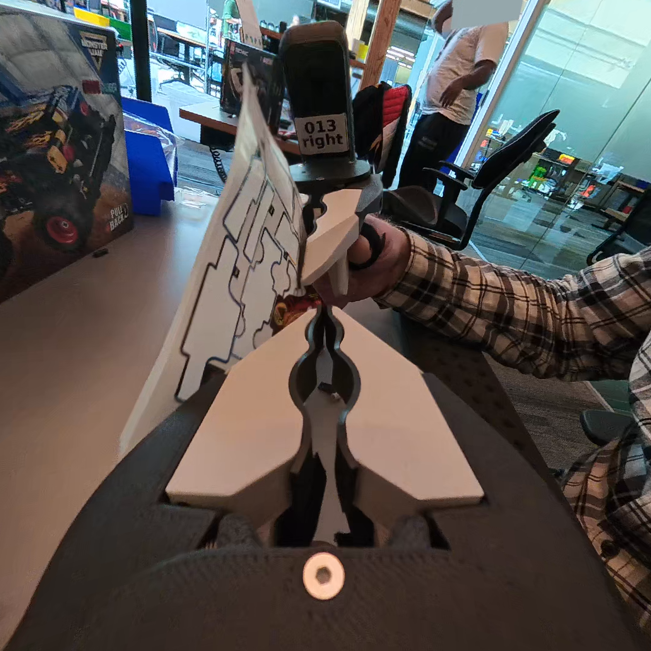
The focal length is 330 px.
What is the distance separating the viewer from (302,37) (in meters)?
0.22

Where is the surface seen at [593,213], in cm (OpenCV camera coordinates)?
(276.6, -113.5, 350.1)

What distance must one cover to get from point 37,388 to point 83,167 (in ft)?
0.71

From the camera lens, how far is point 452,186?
1.73m

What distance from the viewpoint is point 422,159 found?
228.6 centimetres

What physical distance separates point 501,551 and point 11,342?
1.080ft

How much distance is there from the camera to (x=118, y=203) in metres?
0.39

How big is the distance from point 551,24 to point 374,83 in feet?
5.75

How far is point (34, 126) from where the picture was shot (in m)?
0.27

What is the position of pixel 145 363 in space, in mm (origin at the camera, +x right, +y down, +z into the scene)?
(-143, 31, 265)

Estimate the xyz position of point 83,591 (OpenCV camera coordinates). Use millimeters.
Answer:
(-37, 41, 49)

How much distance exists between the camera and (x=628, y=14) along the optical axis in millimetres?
2854

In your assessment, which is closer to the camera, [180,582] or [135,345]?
[180,582]

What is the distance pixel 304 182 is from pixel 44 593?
0.818ft

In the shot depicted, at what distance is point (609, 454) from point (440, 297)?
230 millimetres

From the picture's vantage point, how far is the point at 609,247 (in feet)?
7.67

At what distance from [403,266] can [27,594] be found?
1.083 ft

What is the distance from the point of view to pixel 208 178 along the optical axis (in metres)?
2.80

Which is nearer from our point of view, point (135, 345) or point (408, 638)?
point (408, 638)

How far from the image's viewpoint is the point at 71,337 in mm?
268
